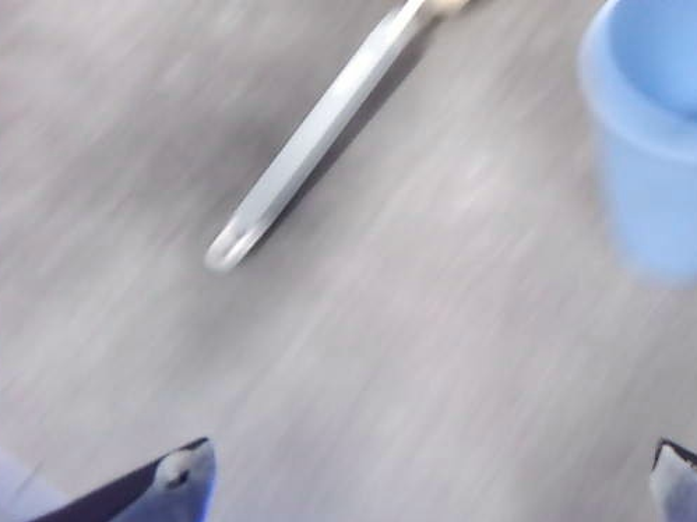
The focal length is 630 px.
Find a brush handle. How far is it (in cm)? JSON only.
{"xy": [375, 56], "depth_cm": 34.5}
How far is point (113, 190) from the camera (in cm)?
36.0
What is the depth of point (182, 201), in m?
0.35
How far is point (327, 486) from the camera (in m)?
0.27
